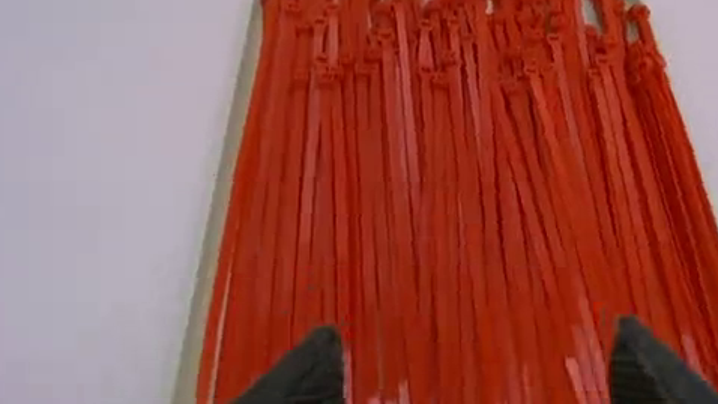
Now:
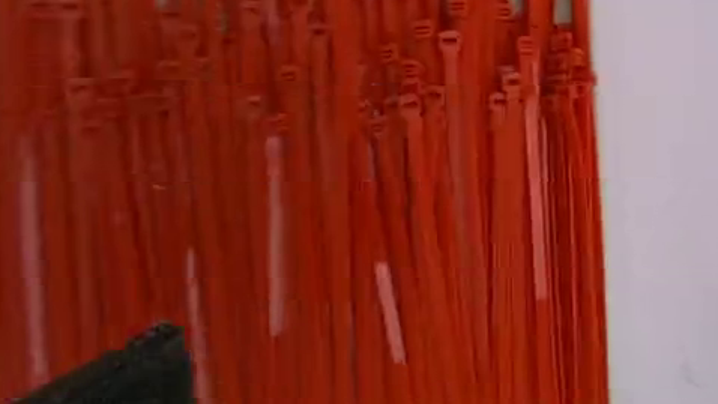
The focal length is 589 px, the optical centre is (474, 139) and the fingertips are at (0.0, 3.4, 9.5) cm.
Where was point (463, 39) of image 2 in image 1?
[563, 38]
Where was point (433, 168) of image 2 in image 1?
[551, 109]
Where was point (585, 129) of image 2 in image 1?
[665, 91]
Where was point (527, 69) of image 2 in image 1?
[613, 57]
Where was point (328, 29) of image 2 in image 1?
[472, 36]
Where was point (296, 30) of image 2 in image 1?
[452, 38]
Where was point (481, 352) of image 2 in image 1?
[607, 235]
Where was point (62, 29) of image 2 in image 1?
[313, 33]
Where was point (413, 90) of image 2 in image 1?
[533, 64]
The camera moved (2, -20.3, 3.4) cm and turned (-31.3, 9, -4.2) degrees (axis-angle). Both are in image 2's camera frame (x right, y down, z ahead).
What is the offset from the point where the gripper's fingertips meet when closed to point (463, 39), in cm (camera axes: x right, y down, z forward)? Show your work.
Same point in image 1: (563, 38)
Lens distortion: small
With the camera's turn undone = (563, 38) rotated by (31.3, -9, 4.2) degrees = (503, -362)
Shift in y = -362 − 39 = -401 px
Pixels from centre = -362 − 139 = -501 px
Depth = (focal length × move down − pixels from centre × move ahead) / shift = (589 × (-20.3) − (-501) × 3.4) / (-401) = (-11956.7 − (-1703.4)) / (-401) = -10253.3 / (-401) = 25.6 cm
Right of the camera = (x − centre x) × depth / focal length = (463 − 474) × 25.6 / 589 = -0.5 cm
Down from the camera = (y − centre y) × depth / focal length = (39 − 139) × 25.6 / 589 = -4.3 cm
Offset = (right, down, depth) − fingertips = (-0.5, -4.3, 25.6) − (0.0, 3.4, 9.5) = (-0.5, -7.7, 16.1) cm
Would closing now pinch that exact spot? no
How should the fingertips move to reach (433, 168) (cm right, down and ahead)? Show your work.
Same point in image 1: (551, 109)
Lens distortion: small
With the camera's turn undone = (551, 109) rotated by (31.3, -9, 4.2) degrees = (478, -256)
Shift in y = -256 − 168 = -424 px
Pixels from centre = -256 − 139 = -395 px
Depth = (focal length × move down − pixels from centre × move ahead) / shift = (589 × (-20.3) − (-395) × 3.4) / (-424) = (-11956.7 − (-1343)) / (-424) = -10613.7 / (-424) = 25.0 cm
Right of the camera = (x − centre x) × depth / focal length = (433 − 474) × 25.0 / 589 = -1.7 cm
Down from the camera = (y − centre y) × depth / focal length = (168 − 139) × 25.0 / 589 = 1.2 cm
Offset = (right, down, depth) − fingertips = (-1.7, 1.2, 25.0) − (0.0, 3.4, 9.5) = (-1.7, -2.2, 15.5) cm
Would closing now pinch that exact spot? no
